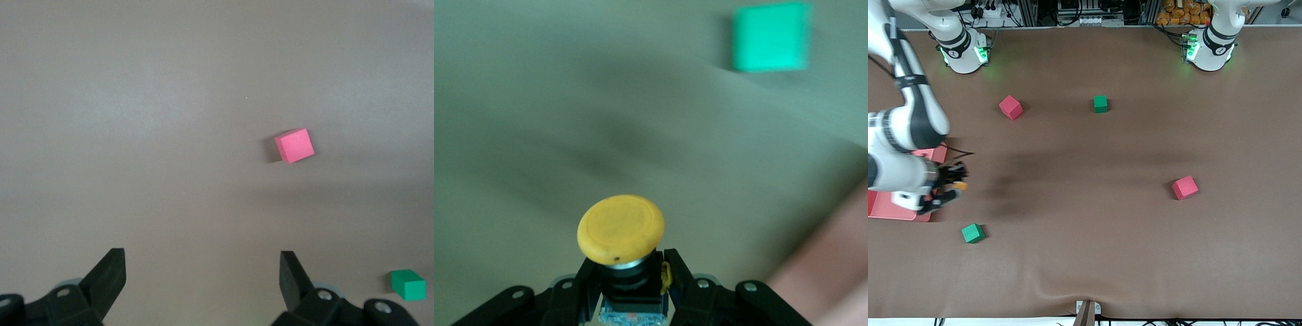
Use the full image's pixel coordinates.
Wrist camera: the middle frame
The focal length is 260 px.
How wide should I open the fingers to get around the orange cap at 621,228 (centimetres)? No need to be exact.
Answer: The orange cap at 621,228 is approximately 4 cm in width.
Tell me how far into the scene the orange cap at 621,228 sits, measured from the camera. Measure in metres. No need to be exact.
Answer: The distance from the camera to the orange cap at 621,228 is 0.13 m.
